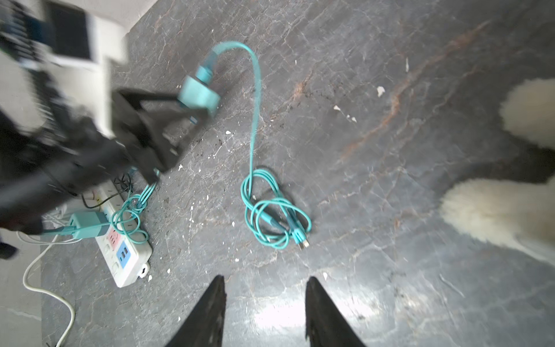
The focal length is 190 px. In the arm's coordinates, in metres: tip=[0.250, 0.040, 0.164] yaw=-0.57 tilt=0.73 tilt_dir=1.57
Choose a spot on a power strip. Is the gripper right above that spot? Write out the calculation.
Power strip: at (126, 256)
Spot straight below the gripper: (320, 233)
Gap right in the picture ≈ -0.329 m
Gap up in the picture ≈ -0.050 m
Picture right, in the arm's axes = (cos(yaw), sin(yaw)) = (cos(-0.57), sin(-0.57)) = (0.842, -0.540)
Picture up, in the arm's axes = (-sin(yaw), cos(yaw)) = (0.540, 0.842)
Move = gap right × picture right + gap up × picture up = -0.329 × (0.842, -0.540) + (-0.050) × (0.540, 0.842) = (-0.304, 0.136) m
Target = tip + move = (0.250, 0.040) + (-0.304, 0.136) = (-0.054, 0.176) m
Distance to move = √((-0.304)² + 0.136²) = 0.333 m
Lined up (within 0.02 m)? 0.333 ≥ 0.02, so no
